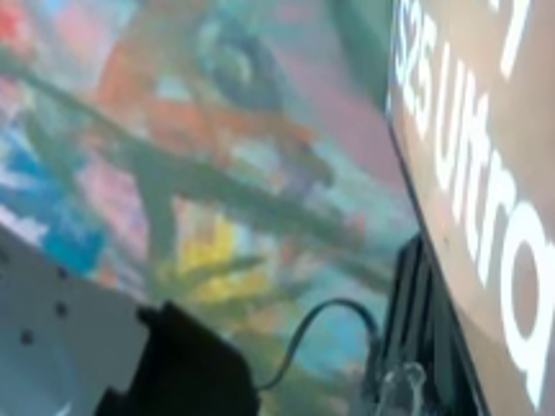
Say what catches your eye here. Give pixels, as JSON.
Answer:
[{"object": "phone", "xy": [515, 50]}]

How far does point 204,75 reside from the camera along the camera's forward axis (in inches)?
40.48

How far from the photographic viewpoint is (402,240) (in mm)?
1144

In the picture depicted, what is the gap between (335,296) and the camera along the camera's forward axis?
1277 mm

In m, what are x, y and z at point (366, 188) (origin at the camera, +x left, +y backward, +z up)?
(-0.118, -1.090, 0.025)

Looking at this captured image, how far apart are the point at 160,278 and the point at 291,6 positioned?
0.579 meters

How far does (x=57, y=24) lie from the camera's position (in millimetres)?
1037

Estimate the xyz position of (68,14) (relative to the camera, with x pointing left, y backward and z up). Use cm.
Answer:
(23.8, -101.8, 22.8)

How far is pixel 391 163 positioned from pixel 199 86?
0.831ft

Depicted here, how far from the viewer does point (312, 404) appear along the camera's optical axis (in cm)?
143.9

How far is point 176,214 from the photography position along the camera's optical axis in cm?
123.4

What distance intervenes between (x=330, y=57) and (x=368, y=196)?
222mm

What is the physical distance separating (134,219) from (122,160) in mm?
118

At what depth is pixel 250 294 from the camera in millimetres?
1329

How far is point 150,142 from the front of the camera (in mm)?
1139
